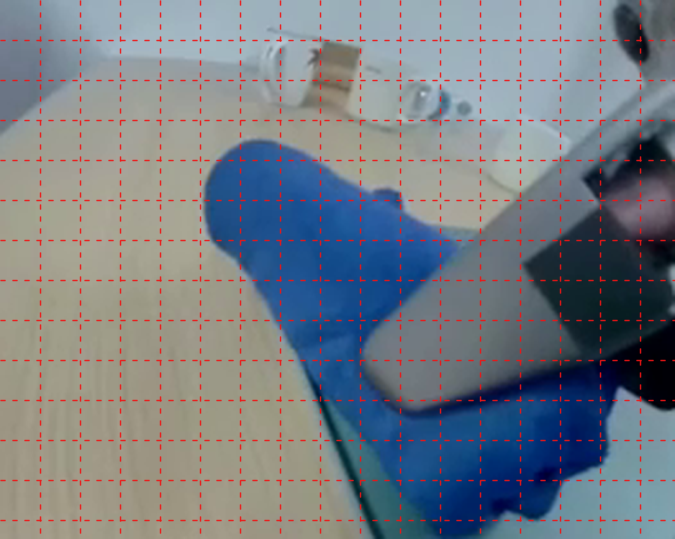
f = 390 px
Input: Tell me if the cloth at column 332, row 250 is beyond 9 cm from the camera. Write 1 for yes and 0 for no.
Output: 1
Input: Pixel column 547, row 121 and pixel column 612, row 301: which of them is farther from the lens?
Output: pixel column 547, row 121
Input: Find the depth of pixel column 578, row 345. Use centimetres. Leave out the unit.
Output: 7
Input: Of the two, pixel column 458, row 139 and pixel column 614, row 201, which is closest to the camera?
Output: pixel column 614, row 201
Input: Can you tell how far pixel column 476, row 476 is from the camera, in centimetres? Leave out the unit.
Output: 10
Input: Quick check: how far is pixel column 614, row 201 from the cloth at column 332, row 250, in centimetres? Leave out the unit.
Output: 8
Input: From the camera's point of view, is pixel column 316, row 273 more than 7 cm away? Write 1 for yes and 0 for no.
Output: 1
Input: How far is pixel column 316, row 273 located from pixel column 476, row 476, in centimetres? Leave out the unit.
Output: 8
